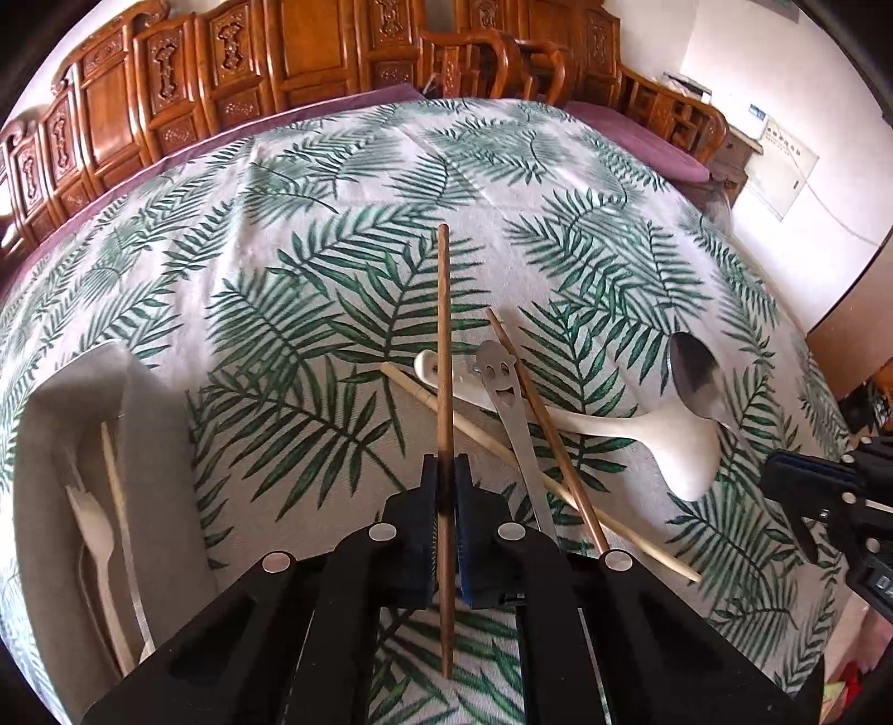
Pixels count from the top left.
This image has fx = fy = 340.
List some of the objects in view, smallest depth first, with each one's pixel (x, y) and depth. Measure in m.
white ladle: [684, 445], 0.129 m
purple seat cushion: [670, 161], 0.656 m

